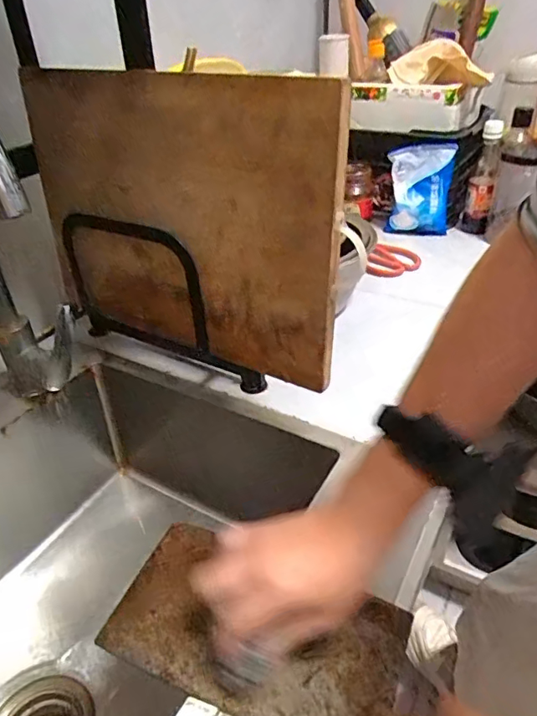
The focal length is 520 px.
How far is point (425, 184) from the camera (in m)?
0.911
